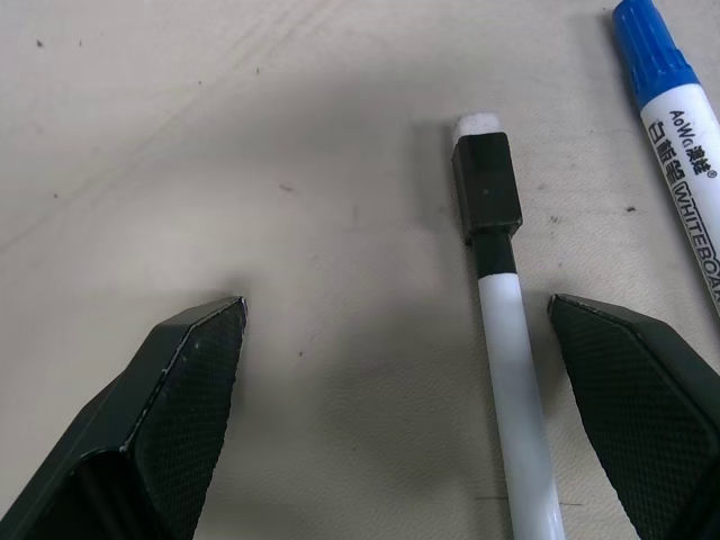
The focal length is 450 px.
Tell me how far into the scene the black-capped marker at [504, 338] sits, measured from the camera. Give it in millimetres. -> Approx. 91 mm
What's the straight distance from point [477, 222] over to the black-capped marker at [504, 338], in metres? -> Approx. 0.026 m
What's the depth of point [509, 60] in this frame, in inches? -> Approx. 4.8 in
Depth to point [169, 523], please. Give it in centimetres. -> Approx. 6.4 cm
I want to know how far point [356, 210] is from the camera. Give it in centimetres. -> Approx. 11.1 cm
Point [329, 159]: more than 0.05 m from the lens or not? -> Yes
